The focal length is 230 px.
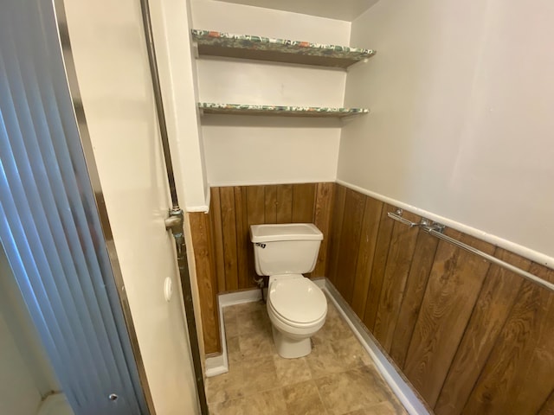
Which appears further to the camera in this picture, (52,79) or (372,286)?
(372,286)

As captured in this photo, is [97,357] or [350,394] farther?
[350,394]

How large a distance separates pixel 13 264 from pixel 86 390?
22cm

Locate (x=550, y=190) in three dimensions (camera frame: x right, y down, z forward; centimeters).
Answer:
(82, -5, 70)

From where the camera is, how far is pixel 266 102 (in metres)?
1.58

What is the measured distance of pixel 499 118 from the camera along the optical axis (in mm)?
801

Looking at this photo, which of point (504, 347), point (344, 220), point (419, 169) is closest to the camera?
point (504, 347)

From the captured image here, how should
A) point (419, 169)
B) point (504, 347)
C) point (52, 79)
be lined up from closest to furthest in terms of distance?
point (52, 79) → point (504, 347) → point (419, 169)

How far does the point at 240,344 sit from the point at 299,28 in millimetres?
2160

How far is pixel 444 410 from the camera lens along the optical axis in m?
1.06

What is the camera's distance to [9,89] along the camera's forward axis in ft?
0.75

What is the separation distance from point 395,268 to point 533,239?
62cm

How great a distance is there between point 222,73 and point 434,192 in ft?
4.53

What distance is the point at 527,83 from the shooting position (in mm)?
728

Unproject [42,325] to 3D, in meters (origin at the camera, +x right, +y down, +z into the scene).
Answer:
(-0.30, 0.15, 0.30)

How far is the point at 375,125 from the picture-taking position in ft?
4.59

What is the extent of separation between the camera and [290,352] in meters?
1.52

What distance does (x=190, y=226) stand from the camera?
1111 millimetres

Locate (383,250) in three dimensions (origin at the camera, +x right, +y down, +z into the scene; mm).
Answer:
(628, 254, 1375)

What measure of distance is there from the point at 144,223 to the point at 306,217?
1.47m

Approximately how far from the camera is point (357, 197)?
1.58m

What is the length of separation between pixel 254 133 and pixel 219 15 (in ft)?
2.25
